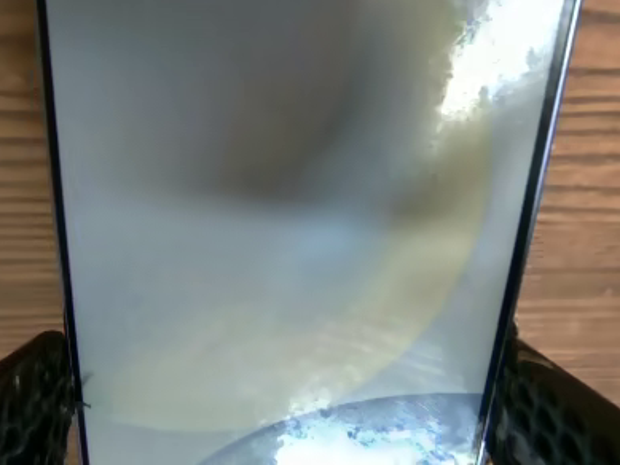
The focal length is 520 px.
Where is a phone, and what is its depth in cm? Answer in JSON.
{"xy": [308, 40], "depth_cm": 7.1}
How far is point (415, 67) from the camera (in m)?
0.07
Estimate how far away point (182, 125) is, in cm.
7.6
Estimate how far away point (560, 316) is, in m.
0.15
